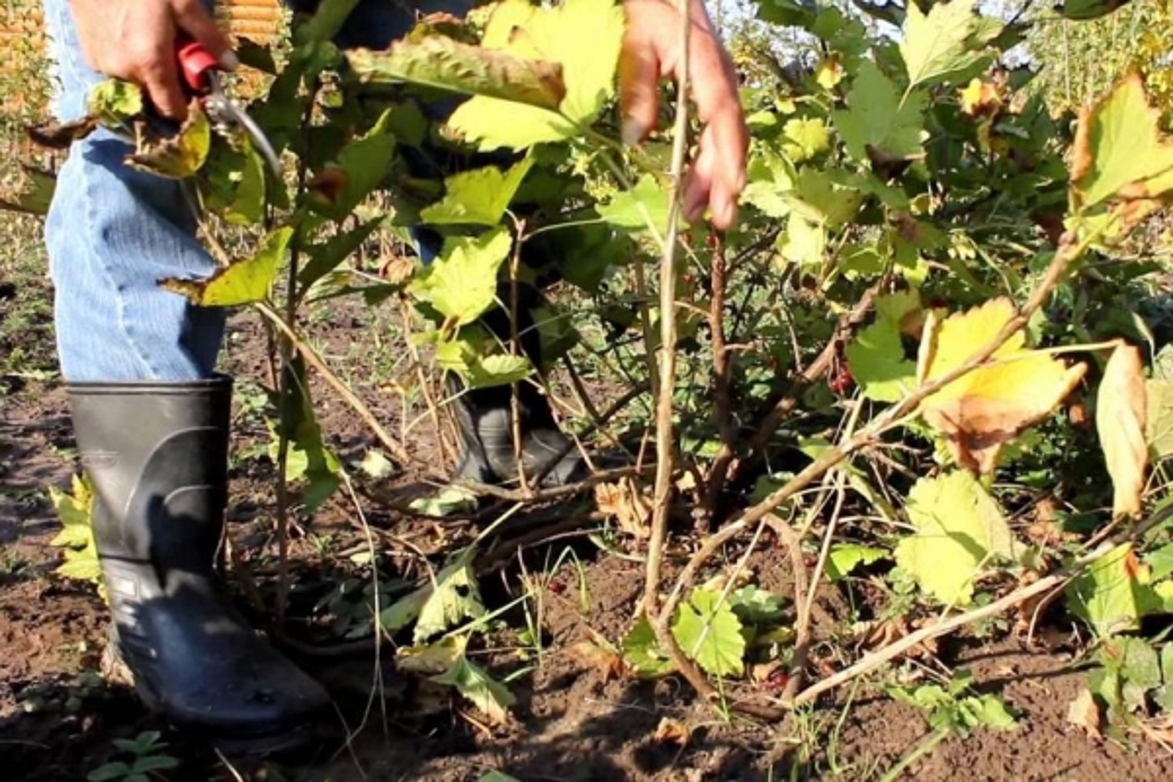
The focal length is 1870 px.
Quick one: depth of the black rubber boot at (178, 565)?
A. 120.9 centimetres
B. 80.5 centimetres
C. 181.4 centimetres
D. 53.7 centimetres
C. 181.4 centimetres
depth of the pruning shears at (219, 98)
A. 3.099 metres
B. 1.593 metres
B. 1.593 metres
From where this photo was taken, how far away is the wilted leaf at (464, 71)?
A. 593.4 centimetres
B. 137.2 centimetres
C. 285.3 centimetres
B. 137.2 centimetres
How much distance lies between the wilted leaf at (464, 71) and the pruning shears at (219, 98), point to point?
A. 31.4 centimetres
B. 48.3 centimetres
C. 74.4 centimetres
A. 31.4 centimetres
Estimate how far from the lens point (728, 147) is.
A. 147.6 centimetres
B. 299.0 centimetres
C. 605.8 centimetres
A. 147.6 centimetres
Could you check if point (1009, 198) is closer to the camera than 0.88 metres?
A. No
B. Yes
A. No
